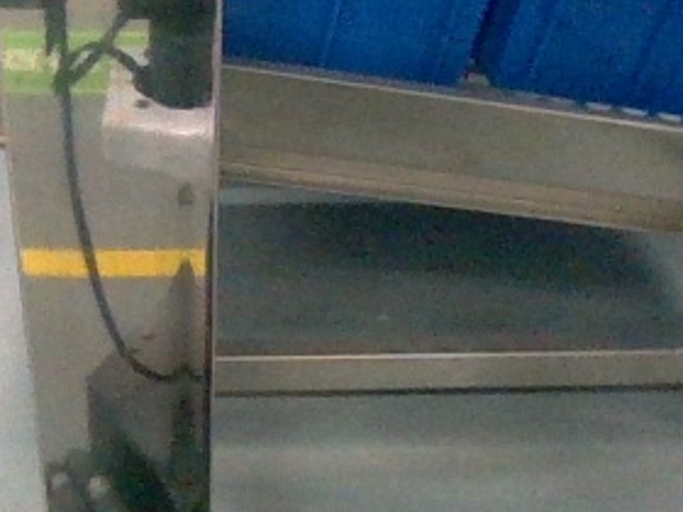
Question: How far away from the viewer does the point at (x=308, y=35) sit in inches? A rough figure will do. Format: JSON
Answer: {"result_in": 33}

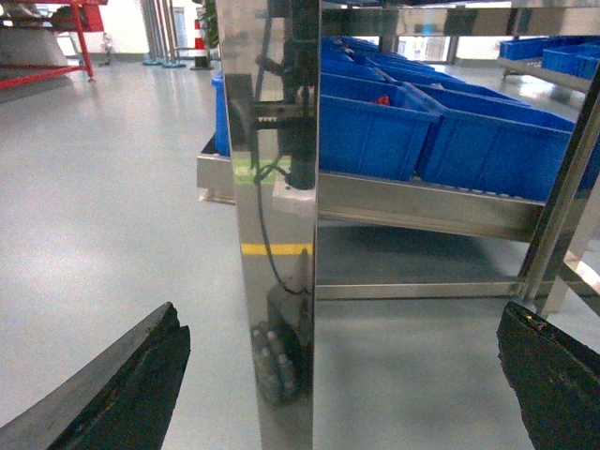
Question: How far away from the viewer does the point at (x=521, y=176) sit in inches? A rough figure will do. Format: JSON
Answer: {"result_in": 35}

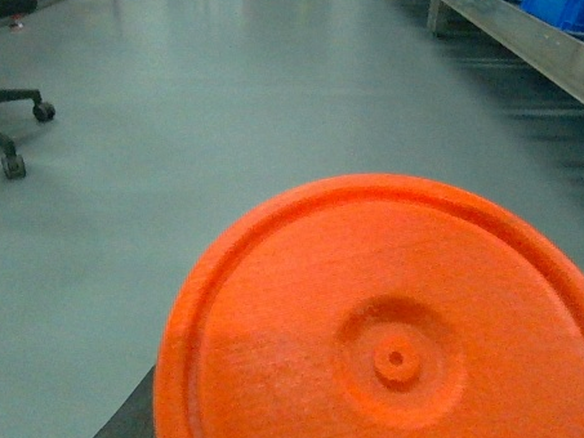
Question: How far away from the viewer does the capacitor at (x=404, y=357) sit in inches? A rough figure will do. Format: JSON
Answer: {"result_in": 3}

